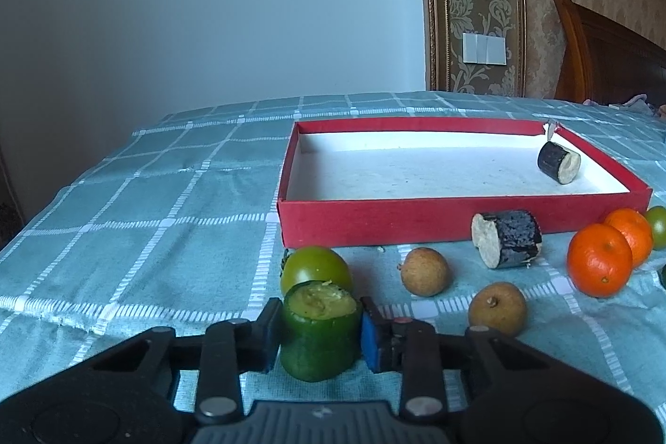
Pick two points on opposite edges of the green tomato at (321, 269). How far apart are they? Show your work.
True span ≈ 3.3 cm
Edges: (281, 272), (348, 268)
Span in pixels = √((348 − 281)² + (272 − 268)²) = 67 px
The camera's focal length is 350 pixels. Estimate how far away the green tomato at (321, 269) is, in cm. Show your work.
Depth = focal length × true span ÷ span in pixels = 350 × 3.3 ÷ 67 = 17.2 cm
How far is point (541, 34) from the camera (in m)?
0.95
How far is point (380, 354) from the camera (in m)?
0.10
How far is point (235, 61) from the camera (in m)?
0.80
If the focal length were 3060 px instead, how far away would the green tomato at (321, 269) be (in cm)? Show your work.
Depth = focal length × true span ÷ span in pixels = 3060 × 3.3 ÷ 67 = 150.7 cm
